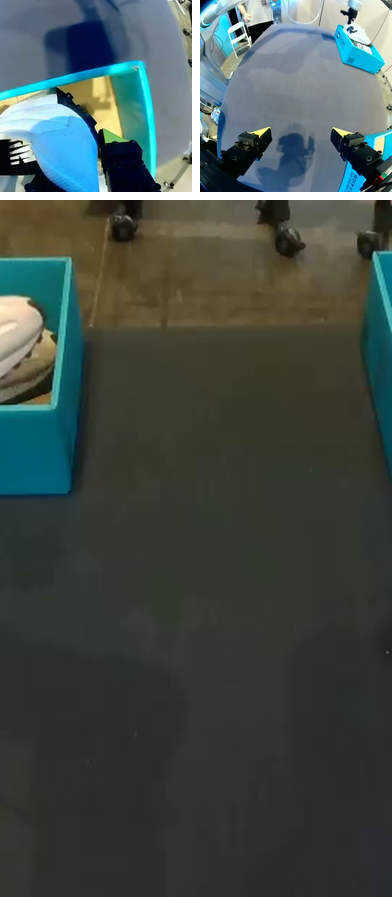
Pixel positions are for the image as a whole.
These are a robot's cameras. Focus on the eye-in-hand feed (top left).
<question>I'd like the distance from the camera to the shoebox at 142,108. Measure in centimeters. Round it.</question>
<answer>Roughly 14 cm.</answer>
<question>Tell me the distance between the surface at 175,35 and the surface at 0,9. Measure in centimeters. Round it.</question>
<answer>Roughly 49 cm.</answer>
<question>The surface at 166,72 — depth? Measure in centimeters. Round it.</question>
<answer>Roughly 28 cm.</answer>
